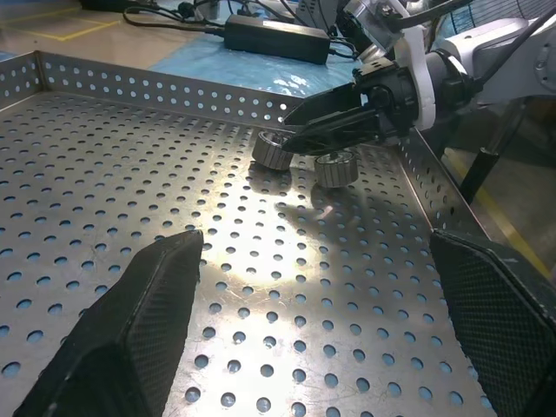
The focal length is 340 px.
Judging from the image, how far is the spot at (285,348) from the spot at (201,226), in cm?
approx. 10.2 centimetres
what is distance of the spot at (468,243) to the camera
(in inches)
approx. 3.3 inches
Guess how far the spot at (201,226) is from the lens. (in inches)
approx. 9.0 inches
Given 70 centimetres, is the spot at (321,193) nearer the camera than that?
yes
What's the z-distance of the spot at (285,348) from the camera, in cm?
approx. 16.3 centimetres
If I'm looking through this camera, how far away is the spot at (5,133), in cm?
approx. 28.5 centimetres
